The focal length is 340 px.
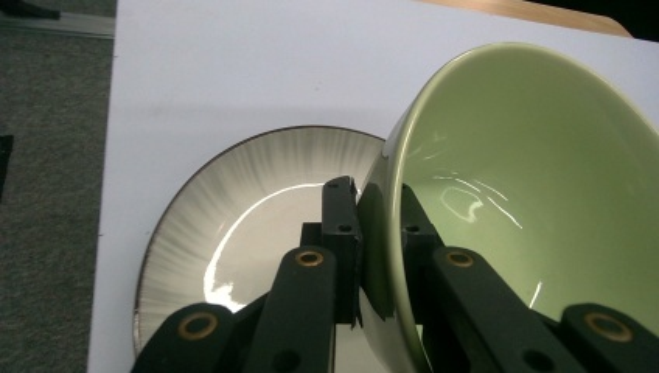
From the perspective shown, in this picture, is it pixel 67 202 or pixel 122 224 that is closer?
pixel 122 224

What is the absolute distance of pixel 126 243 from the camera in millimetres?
165

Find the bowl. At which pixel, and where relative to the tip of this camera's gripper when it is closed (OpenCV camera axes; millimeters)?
[527,187], offset (88, -7, 52)

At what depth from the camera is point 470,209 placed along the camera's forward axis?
0.17 m

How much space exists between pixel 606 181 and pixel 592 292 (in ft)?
0.16

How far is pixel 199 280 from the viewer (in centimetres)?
15.6

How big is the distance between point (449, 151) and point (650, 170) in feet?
0.23

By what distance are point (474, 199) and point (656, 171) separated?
67 mm

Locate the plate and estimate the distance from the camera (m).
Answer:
(240, 210), 0.180 m

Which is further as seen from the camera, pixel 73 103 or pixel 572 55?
pixel 73 103

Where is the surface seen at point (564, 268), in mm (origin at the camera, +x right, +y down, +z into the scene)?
(111, 38, 157)

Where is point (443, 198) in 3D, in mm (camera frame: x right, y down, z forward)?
(56, 6, 167)

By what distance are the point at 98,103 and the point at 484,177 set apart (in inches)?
39.55

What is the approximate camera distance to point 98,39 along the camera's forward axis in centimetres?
98.1

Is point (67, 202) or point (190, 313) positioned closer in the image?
point (190, 313)

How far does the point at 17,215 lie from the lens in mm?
695

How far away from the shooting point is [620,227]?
138 millimetres

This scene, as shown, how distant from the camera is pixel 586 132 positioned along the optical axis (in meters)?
0.14

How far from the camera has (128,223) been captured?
0.556 ft
